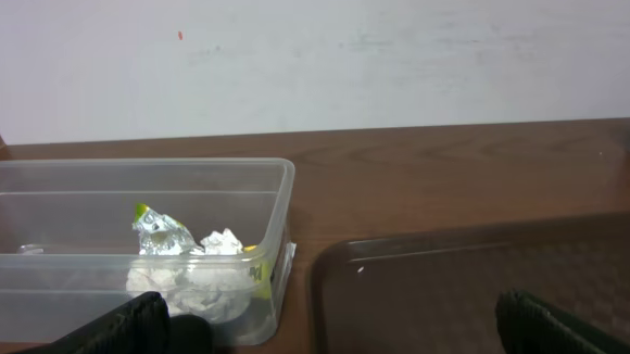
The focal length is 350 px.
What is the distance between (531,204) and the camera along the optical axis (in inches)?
15.76

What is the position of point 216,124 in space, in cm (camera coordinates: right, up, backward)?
(-16.8, 9.0, -61.8)

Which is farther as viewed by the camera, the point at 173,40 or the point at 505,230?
the point at 173,40

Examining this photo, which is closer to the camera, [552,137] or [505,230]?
[505,230]

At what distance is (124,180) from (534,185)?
471 millimetres

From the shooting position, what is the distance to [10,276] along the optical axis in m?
0.234

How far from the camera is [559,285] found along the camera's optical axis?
0.294 meters

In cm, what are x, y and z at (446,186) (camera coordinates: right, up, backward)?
(16.9, -1.2, -44.5)

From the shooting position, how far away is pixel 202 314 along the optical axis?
24.9 centimetres

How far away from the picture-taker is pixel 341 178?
47.6 centimetres

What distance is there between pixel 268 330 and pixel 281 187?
109 millimetres

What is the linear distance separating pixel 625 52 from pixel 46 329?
0.816 meters

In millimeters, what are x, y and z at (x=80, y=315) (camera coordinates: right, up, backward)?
(-168, -99, -256)

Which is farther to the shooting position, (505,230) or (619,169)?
(619,169)

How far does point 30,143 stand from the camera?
2.107 feet

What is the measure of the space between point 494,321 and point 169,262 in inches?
9.55

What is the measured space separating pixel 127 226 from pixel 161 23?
1.084 feet

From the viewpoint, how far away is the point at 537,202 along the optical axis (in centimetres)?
40.4

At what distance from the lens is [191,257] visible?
0.705ft

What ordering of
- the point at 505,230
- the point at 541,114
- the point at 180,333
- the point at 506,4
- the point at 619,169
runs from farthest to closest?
the point at 541,114 > the point at 506,4 > the point at 619,169 > the point at 505,230 > the point at 180,333

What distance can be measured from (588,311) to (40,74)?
77.5 centimetres

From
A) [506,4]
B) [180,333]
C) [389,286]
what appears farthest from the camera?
[506,4]

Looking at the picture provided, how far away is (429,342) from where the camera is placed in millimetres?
257
